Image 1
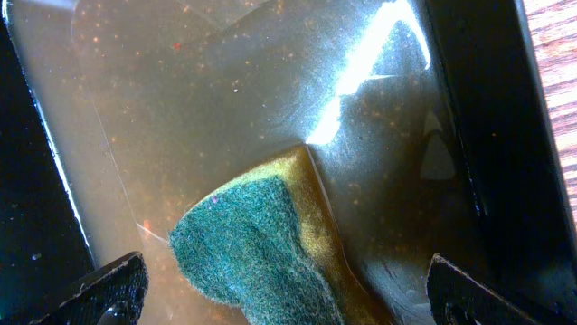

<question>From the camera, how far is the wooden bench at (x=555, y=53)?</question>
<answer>86 millimetres</answer>
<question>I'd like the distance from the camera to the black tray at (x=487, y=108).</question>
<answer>73 millimetres</answer>
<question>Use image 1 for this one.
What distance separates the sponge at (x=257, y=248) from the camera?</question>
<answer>105 millimetres</answer>
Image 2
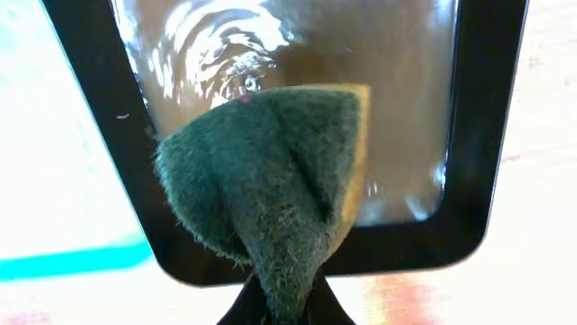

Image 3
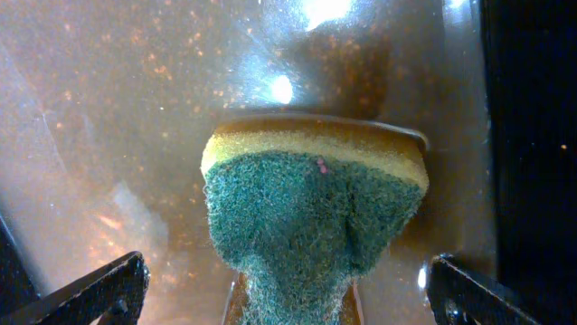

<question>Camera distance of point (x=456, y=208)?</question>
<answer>88 millimetres</answer>
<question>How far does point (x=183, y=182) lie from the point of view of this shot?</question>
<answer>97 millimetres</answer>
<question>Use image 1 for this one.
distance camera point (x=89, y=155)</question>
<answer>139 millimetres</answer>
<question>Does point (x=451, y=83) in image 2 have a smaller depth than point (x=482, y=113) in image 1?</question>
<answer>no</answer>
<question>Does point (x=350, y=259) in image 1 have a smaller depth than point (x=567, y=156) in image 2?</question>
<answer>yes</answer>
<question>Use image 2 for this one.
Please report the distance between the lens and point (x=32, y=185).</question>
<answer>200 millimetres</answer>
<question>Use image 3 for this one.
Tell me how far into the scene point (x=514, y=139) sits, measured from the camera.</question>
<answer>76 millimetres</answer>
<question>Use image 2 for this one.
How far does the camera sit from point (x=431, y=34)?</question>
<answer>150 millimetres</answer>
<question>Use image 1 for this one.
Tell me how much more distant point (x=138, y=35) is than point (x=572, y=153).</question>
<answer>33 millimetres</answer>
